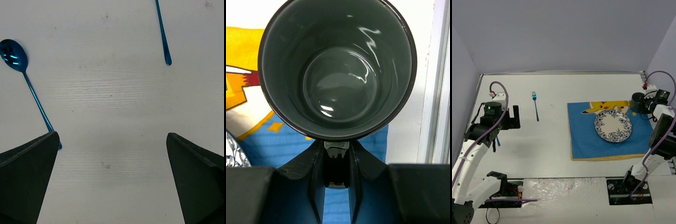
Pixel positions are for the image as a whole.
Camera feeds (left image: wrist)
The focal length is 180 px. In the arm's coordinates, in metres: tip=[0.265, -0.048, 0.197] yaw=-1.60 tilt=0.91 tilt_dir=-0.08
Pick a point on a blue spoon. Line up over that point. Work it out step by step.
Blue spoon: pixel (31, 88)
Going straight down, the gripper lands at: (109, 127)
Offset right in the picture ~ -0.139 m
Offset up in the picture ~ 0.067 m
Picture right, in the arm's axes = (cos(yaw), sin(yaw)) = (cos(-1.60), sin(-1.60)) = (-0.029, -1.000)
Picture up, in the arm's axes = (-sin(yaw), cos(yaw)) = (1.000, -0.029)
Move = offset right * picture right + offset up * picture up = -0.139 * (-0.029, -1.000) + 0.067 * (1.000, -0.029) = (0.071, 0.137) m
Goal = tip + move = (0.265, -0.048) + (0.071, 0.137) = (0.336, 0.089) m
Length of the move = sqrt(0.071**2 + 0.137**2) = 0.154 m
Already lined up (within 0.02 m)? 0.154 >= 0.02, so no
